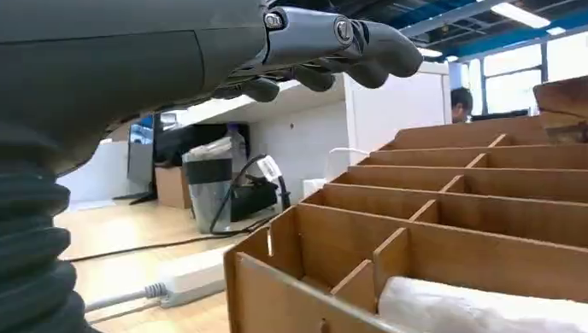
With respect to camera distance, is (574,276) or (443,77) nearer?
(574,276)

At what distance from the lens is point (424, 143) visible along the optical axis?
252mm

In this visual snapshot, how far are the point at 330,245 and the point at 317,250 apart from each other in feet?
0.052

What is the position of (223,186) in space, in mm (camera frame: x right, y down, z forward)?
(-121, 35, 649)

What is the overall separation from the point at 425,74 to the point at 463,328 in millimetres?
460

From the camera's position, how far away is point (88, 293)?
388mm

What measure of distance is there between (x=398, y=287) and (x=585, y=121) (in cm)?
11.0

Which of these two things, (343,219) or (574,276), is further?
(343,219)

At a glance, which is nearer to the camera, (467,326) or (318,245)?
(467,326)

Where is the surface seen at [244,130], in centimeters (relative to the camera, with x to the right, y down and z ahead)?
(-13.7, -10.1, 104.3)

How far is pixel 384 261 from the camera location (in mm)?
155

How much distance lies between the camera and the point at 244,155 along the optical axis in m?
1.040

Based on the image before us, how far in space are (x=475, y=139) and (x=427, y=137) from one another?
37mm

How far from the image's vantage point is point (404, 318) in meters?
0.139

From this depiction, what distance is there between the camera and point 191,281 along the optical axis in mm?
329

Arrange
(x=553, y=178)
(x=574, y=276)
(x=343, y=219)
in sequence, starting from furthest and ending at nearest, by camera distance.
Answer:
(x=343, y=219) > (x=553, y=178) > (x=574, y=276)

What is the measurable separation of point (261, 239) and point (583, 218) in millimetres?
170

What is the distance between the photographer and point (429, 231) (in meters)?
0.152

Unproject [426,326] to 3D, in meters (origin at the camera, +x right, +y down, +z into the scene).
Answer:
(0.049, 0.059, 0.131)

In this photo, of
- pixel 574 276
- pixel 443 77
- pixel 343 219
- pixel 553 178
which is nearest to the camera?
pixel 574 276

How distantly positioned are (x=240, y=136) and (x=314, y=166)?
317 millimetres

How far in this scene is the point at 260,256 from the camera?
23.4 centimetres

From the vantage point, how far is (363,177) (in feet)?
0.805
